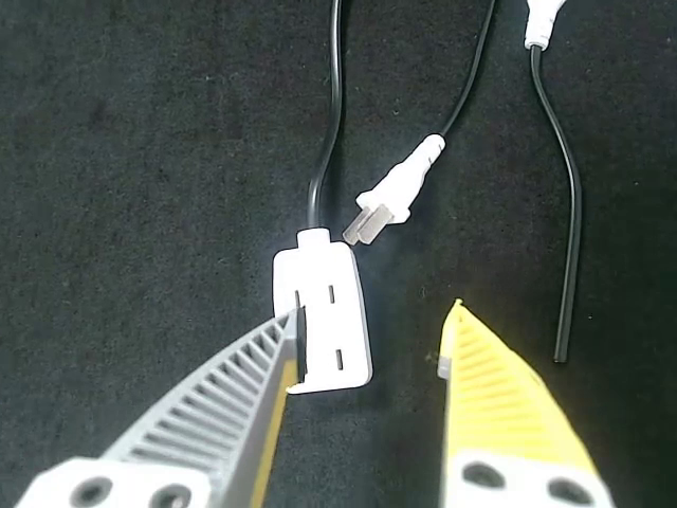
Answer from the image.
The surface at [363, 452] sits 0.165 metres from the camera.
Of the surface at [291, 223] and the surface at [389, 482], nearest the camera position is the surface at [389, 482].
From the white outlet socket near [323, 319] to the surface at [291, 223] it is 0.047 metres.
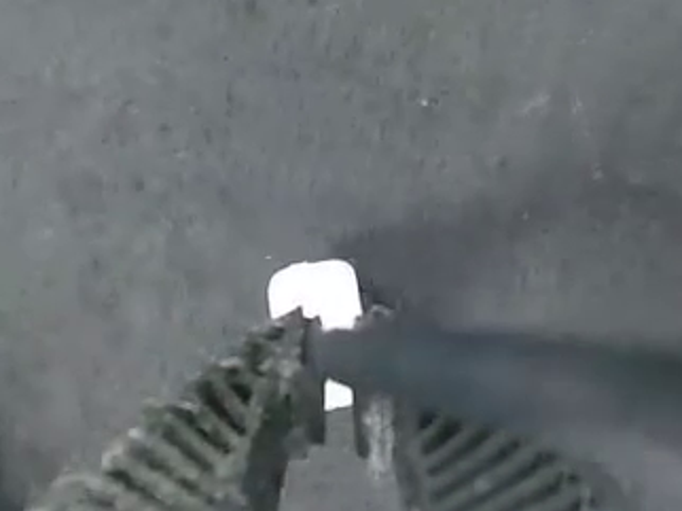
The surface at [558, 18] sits 0.164 metres from the camera.
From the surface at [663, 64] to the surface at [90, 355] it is 0.117 metres.
